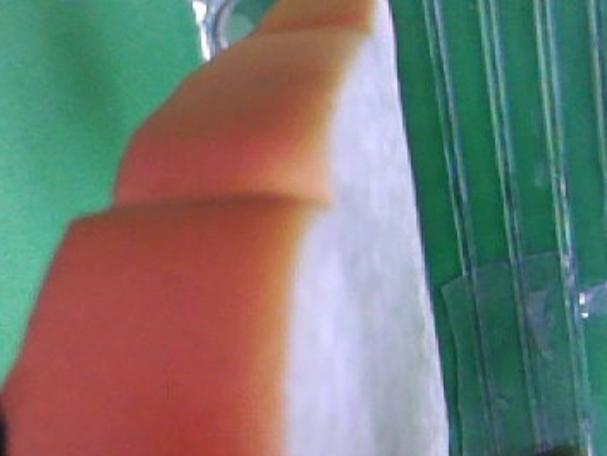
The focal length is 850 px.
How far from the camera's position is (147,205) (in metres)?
0.074

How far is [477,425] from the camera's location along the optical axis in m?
0.204

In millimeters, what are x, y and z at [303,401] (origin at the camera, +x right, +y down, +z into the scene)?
(0, 13, 66)

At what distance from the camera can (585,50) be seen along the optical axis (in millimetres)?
173

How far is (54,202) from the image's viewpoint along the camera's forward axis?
0.189 meters

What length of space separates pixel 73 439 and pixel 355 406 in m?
0.030

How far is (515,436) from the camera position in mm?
204

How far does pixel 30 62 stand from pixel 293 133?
0.115m

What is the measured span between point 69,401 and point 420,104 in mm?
129

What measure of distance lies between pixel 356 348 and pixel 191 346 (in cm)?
2.7

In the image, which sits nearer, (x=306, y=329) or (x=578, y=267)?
(x=306, y=329)

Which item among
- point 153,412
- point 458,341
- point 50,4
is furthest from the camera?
point 458,341

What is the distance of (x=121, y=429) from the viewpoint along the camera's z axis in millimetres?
62

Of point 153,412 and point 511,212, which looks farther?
point 511,212

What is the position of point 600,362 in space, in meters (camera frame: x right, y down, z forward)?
(0.070, 0.032, 0.197)

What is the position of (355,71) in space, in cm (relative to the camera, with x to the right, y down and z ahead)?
(0.7, -2.0, 10.9)

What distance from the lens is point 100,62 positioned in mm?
179

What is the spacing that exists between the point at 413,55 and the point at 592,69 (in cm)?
3.8

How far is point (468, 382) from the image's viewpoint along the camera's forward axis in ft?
0.656

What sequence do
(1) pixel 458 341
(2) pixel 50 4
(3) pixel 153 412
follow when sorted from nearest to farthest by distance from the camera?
1. (3) pixel 153 412
2. (2) pixel 50 4
3. (1) pixel 458 341

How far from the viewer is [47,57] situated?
17.9 centimetres

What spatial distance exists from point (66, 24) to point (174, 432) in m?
0.134

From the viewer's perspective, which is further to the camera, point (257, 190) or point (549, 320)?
point (549, 320)
